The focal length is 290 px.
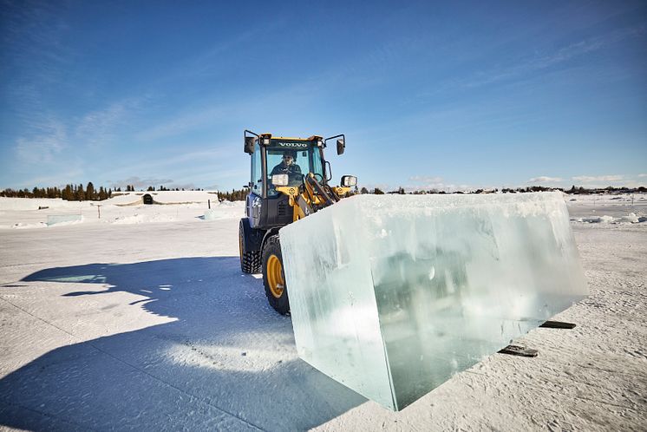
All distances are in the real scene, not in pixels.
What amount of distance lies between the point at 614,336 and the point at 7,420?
15.1 ft

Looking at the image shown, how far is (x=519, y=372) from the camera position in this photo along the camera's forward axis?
2.08m

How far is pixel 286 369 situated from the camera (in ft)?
7.57

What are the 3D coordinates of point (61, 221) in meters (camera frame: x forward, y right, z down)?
(22.31, -20.00, 0.43)

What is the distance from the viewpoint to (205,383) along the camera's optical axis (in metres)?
2.16

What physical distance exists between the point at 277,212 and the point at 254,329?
2.12 meters

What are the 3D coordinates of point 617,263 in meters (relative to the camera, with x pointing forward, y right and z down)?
(5.12, 5.13, 0.83)

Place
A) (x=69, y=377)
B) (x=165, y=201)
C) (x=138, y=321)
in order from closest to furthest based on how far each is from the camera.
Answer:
(x=69, y=377)
(x=138, y=321)
(x=165, y=201)

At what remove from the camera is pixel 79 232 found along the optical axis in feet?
52.6

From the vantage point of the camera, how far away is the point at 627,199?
3064cm

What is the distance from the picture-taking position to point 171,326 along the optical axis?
332 centimetres

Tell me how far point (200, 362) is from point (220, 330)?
0.65 meters

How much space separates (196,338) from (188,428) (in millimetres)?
1347

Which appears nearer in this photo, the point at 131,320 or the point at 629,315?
the point at 629,315

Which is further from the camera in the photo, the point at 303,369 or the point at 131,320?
the point at 131,320

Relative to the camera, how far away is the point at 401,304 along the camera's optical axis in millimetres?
1601

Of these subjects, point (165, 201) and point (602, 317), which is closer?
point (602, 317)

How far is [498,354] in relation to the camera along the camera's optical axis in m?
2.33

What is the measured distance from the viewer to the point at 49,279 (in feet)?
19.2

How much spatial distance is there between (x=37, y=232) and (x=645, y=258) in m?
25.5

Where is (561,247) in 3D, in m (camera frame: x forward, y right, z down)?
(2.62, 2.13, 0.28)

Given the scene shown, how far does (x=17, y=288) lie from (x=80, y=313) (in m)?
2.57

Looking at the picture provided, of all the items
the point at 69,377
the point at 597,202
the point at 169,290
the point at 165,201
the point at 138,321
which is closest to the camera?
the point at 69,377
